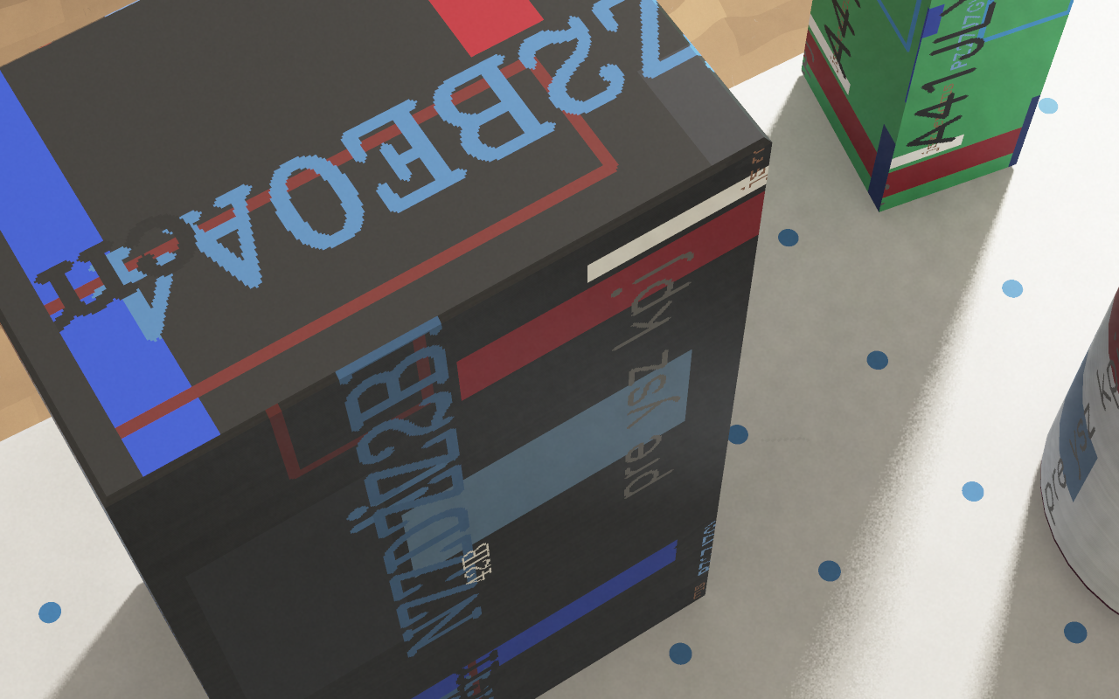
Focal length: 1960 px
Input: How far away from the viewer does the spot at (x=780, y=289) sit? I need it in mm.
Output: 422
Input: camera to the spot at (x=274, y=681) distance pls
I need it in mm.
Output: 296
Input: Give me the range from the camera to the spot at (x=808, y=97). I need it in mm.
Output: 445
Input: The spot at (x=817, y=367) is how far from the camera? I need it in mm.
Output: 413
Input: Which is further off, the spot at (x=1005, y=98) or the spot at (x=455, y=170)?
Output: spot at (x=1005, y=98)
